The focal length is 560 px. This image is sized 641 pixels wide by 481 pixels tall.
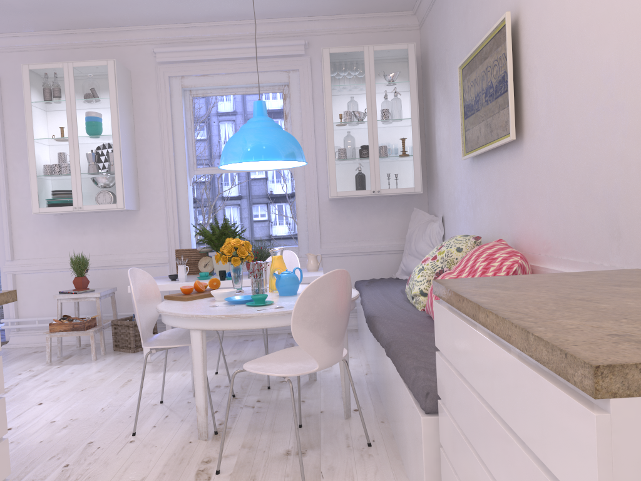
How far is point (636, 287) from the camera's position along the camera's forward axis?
54.1 inches

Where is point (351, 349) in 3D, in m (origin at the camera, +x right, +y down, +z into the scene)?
(0.25, 0.87, 4.44)

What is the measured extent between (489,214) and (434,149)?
1.61m

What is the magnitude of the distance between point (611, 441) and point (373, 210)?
458 cm

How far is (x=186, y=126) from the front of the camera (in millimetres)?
5374

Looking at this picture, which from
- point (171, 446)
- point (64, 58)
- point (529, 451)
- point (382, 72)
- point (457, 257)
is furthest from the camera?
point (64, 58)

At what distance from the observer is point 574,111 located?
2.22 meters

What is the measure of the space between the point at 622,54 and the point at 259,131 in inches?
79.2

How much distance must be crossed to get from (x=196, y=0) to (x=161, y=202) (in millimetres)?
1828

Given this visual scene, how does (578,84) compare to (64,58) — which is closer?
(578,84)

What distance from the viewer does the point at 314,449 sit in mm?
2546

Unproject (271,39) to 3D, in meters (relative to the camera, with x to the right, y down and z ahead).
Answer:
(-0.46, -1.88, 5.21)

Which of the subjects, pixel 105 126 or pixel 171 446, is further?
pixel 105 126

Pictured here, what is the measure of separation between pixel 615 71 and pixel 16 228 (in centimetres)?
517

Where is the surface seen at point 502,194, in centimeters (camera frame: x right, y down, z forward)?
(103, -26, 314)

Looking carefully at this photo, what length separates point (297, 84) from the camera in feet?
17.3

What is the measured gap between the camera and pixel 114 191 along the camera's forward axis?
487cm

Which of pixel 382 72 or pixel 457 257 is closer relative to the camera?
pixel 457 257

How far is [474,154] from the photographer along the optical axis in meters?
3.43

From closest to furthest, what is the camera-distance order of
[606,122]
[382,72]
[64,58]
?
[606,122] < [382,72] < [64,58]

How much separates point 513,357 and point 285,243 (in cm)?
765

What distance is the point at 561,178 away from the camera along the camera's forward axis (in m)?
2.37

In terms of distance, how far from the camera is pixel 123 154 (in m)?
4.91
